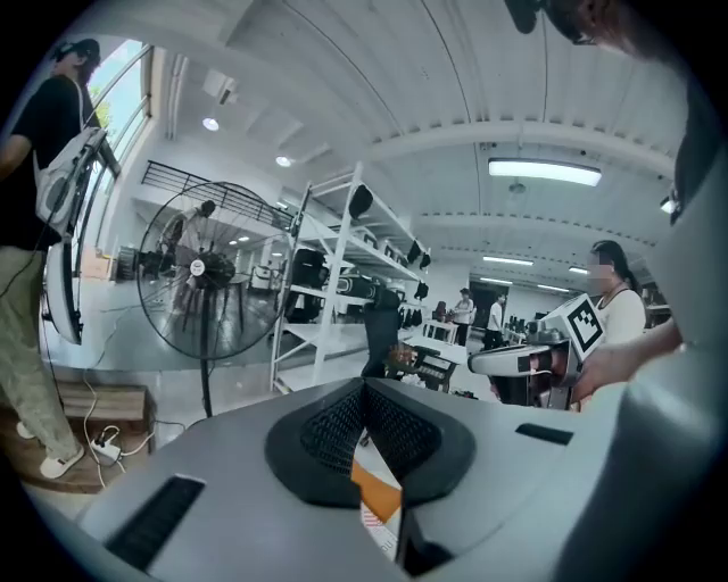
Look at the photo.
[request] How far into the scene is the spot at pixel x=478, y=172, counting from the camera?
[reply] The spot at pixel x=478, y=172 sits about 176.4 cm away.
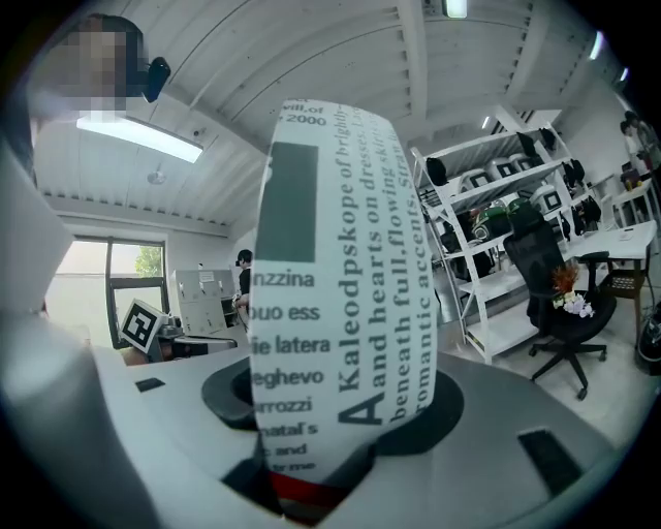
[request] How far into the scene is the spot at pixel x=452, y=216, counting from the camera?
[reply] The spot at pixel x=452, y=216 sits about 99.8 cm away.
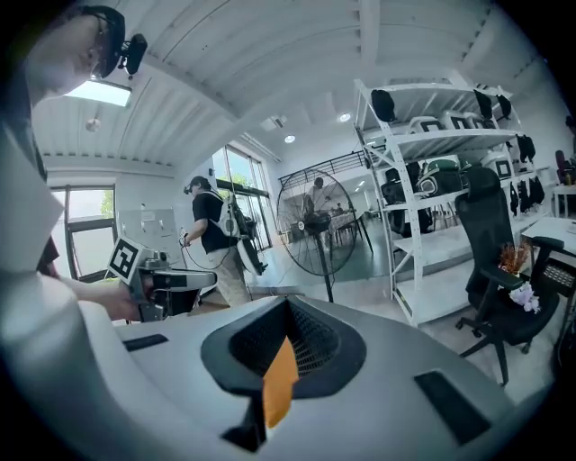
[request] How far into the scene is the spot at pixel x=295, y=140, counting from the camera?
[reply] The spot at pixel x=295, y=140 sits about 651.0 cm away.
